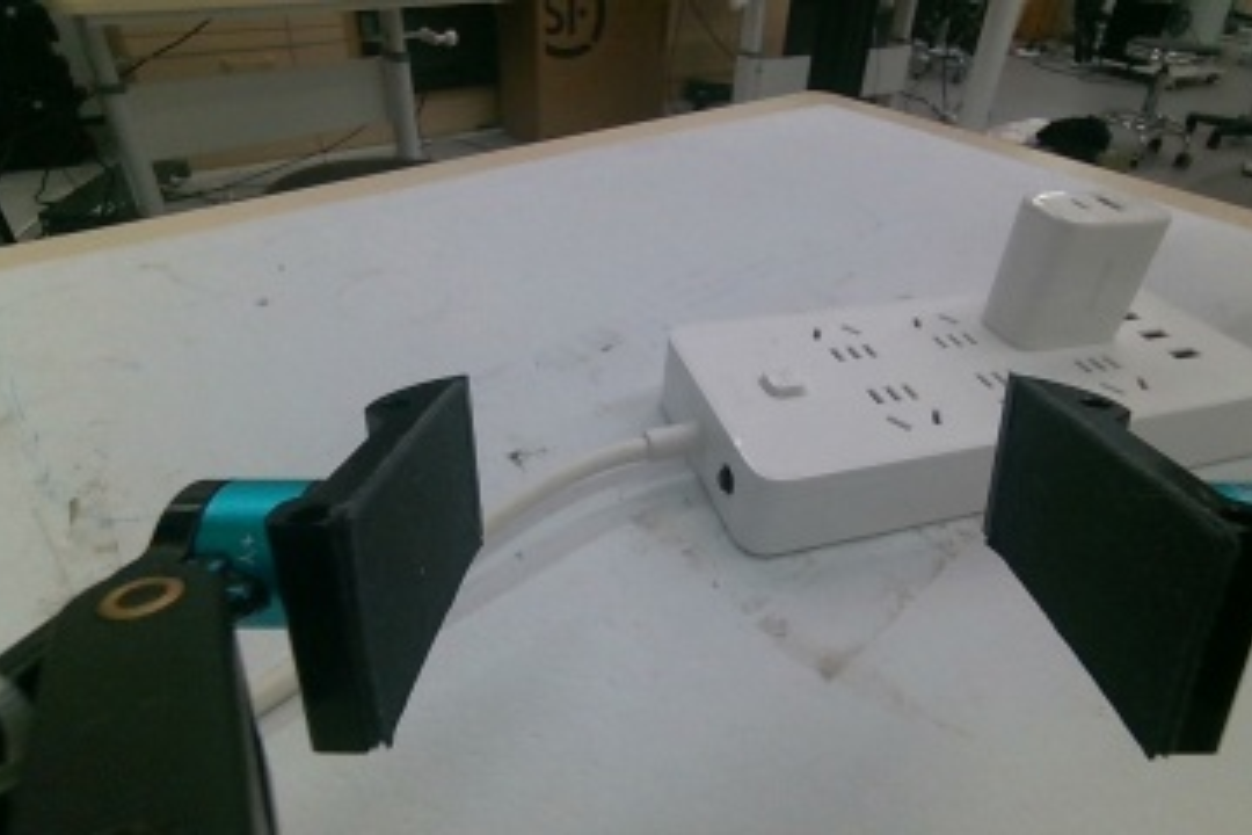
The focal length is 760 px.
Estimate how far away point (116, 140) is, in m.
1.405
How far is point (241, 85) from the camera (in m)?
1.559
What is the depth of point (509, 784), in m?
0.161
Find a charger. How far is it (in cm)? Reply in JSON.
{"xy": [1072, 262], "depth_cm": 25.2}
